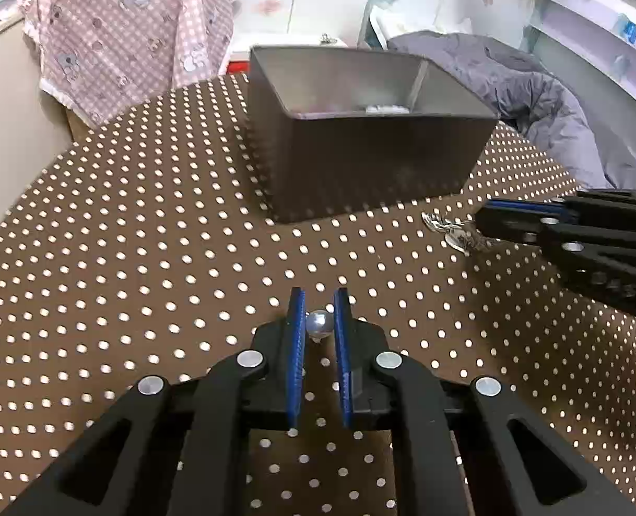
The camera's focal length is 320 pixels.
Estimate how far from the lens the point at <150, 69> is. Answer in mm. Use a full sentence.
The distance between the lens and the point at <150, 69> is 650 mm.
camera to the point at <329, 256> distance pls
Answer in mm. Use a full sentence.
From the viewpoint of this photo, the point at <329, 256> is 167 mm away.
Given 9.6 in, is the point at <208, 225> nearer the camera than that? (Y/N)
Y
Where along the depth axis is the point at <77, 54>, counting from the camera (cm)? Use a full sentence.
Measured from the camera, the point at <77, 54> is 54.7 cm away.
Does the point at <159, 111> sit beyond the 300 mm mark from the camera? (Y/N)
N
